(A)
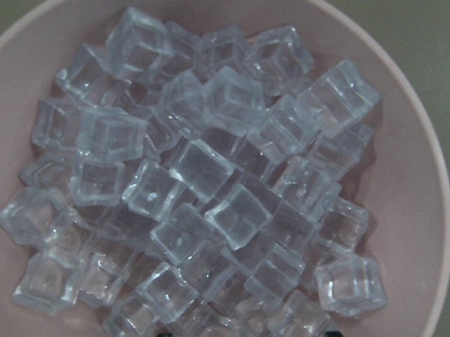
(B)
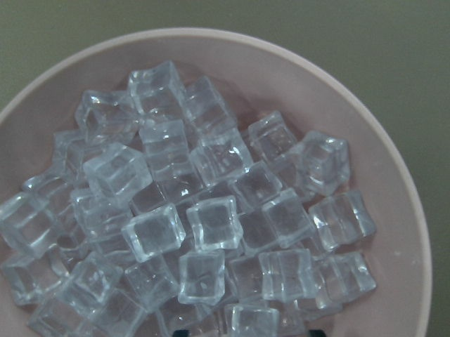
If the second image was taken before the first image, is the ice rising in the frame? yes
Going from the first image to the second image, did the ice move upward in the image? no
